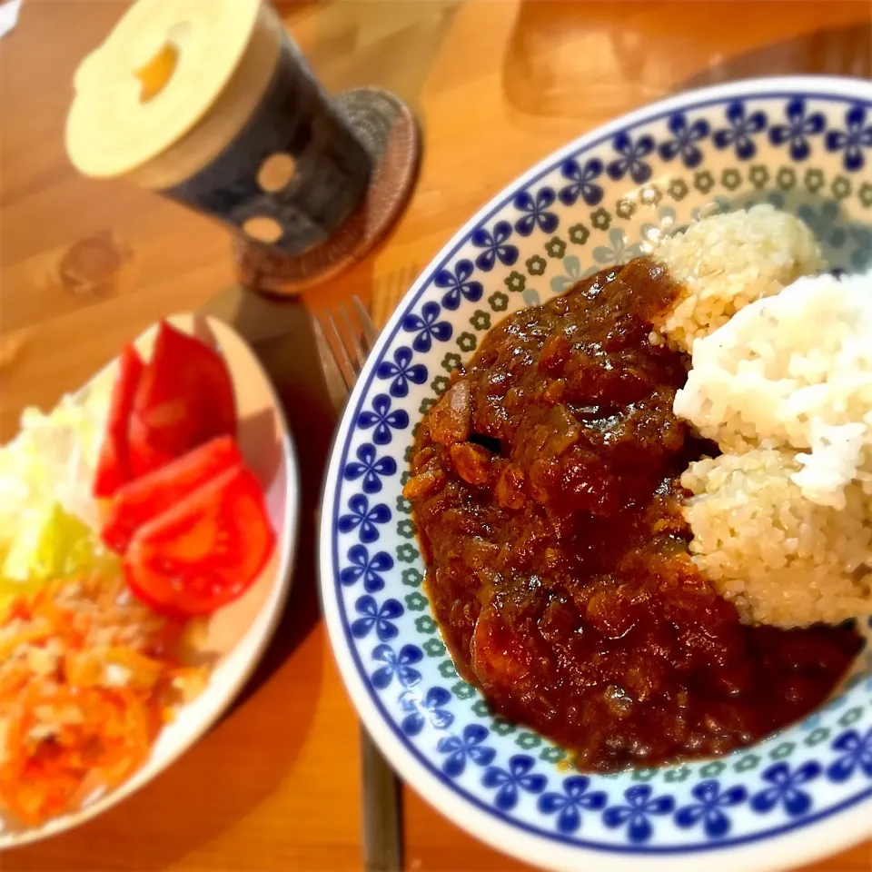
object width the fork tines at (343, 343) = 21mm
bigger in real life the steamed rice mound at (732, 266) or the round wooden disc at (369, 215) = The round wooden disc
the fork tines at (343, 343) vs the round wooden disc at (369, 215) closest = The fork tines
